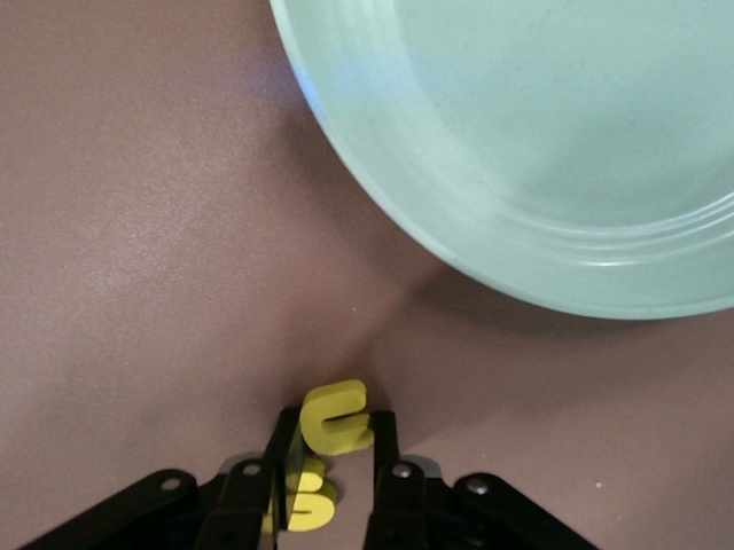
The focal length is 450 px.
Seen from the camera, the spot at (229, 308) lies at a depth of 0.15m.
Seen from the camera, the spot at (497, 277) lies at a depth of 0.12m.
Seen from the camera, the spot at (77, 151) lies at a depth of 0.13m.
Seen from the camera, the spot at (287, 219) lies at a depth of 0.14m.
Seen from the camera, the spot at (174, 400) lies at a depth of 0.16m.
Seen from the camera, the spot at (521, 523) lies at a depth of 0.10m.
